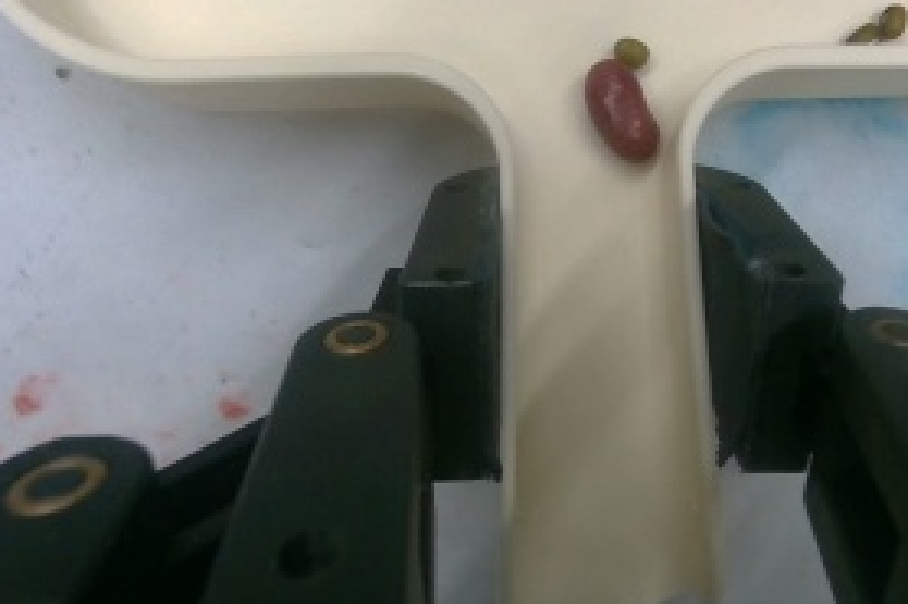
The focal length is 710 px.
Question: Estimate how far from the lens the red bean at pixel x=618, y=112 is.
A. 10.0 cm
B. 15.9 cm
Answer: A.

